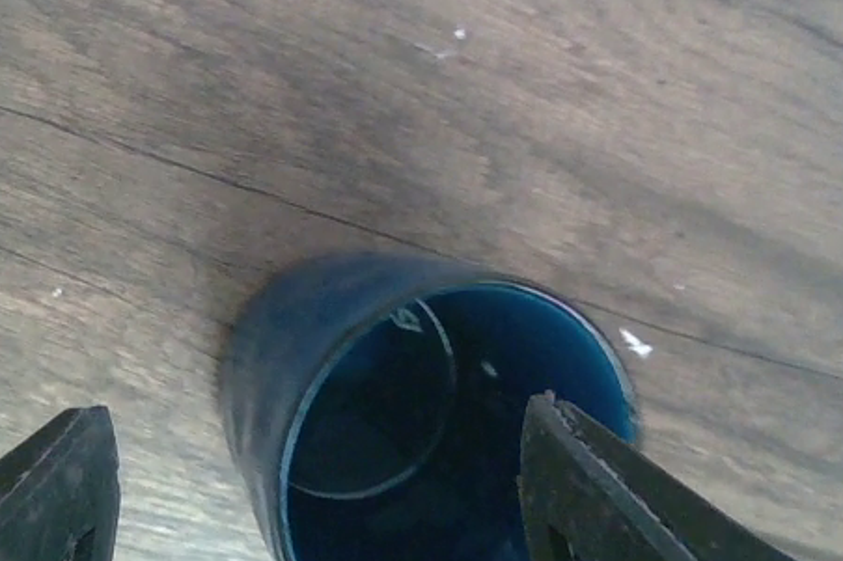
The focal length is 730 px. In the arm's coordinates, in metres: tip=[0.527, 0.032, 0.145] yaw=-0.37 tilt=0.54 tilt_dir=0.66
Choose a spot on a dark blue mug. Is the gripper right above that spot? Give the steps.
Dark blue mug: pixel (379, 375)
Going straight down, the gripper lands at: (189, 306)
Error right in the picture ≈ 0.060 m
Error up in the picture ≈ -0.025 m
Picture right, in the arm's axes = (cos(yaw), sin(yaw)) = (cos(-0.37), sin(-0.37)) = (0.932, -0.362)
Picture up, in the arm's axes = (-sin(yaw), cos(yaw)) = (0.362, 0.932)
Move = error right × picture right + error up × picture up = 0.060 × (0.932, -0.362) + (-0.025) × (0.362, 0.932) = (0.047, -0.045) m
New position = tip + move = (0.527, 0.032) + (0.047, -0.045) = (0.574, -0.013) m
Length of the move = √(0.047² + (-0.045)²) = 0.065 m
Lined up (within 0.02 m)? 0.065 ≥ 0.02, so no
